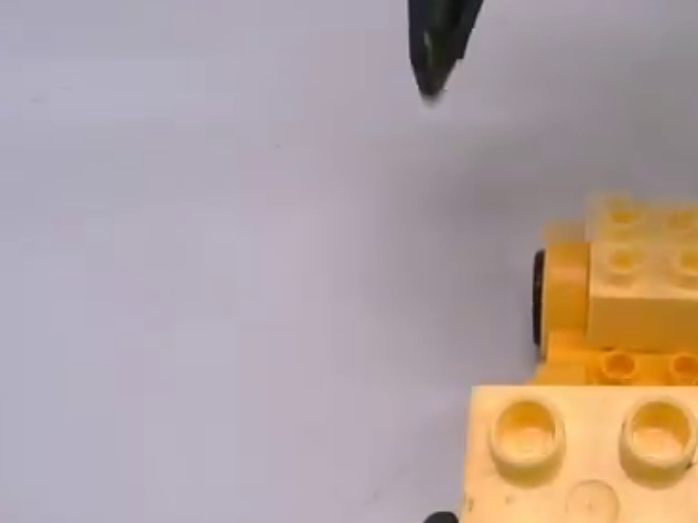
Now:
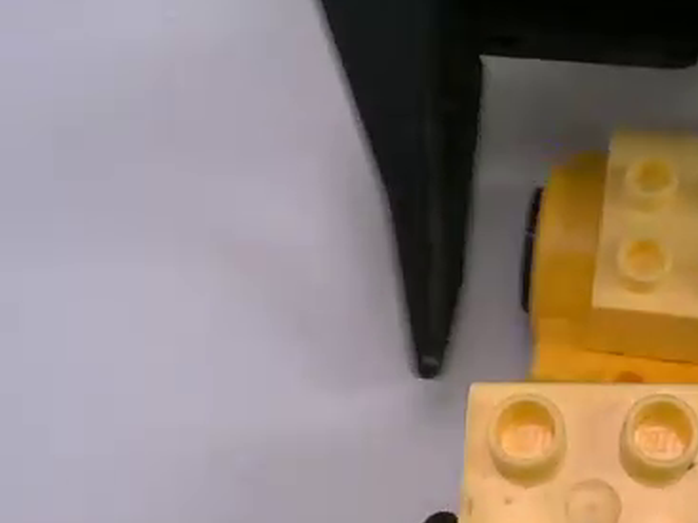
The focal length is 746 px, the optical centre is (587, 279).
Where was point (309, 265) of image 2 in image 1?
[394, 287]
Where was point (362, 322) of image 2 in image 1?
[434, 321]
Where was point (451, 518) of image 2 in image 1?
on the gripper
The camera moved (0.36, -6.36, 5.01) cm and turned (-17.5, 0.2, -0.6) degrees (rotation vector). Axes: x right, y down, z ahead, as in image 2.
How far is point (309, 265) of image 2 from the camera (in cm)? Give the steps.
Same point in image 1: (394, 287)
Lens distortion: small
Without the rotation = (394, 287) rotated by (17.5, -0.2, 0.6) degrees = (384, 50)
Parallax in y = 50 - 265 = -215 px
Pixels from centre = 50 - 279 = -229 px
Depth = (focal length * move down - pixels from centre * move ahead) / parallax = (746 * (-6.36) - (-229) * 5.01) / (-215) = (-4744.56 - (-1147.29)) / (-215) = -3597.27 / (-215) = 16.7 cm
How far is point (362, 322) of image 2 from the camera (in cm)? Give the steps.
Same point in image 1: (434, 321)
Lens distortion: small
Without the rotation = (434, 321) rotated by (17.5, -0.2, 0.6) degrees = (427, 87)
Parallax in y = 87 - 322 = -235 px
Pixels from centre = 87 - 279 = -192 px
Depth = (focal length * move down - pixels from centre * move ahead) / parallax = (746 * (-6.36) - (-192) * 5.01) / (-235) = (-4744.56 - (-961.92)) / (-235) = -3782.64 / (-235) = 16.1 cm
